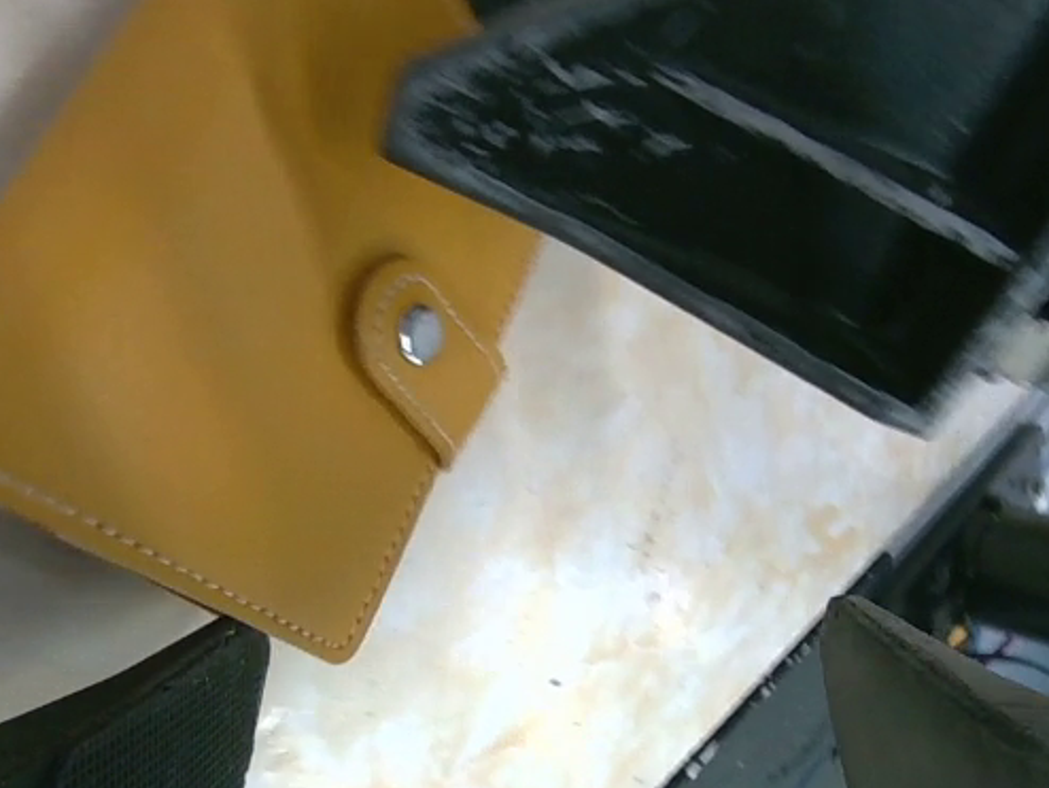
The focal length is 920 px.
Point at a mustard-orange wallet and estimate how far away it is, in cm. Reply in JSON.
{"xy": [207, 389], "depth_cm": 12.7}
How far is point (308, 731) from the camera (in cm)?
18.2
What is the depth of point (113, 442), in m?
0.118
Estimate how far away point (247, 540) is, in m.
0.136
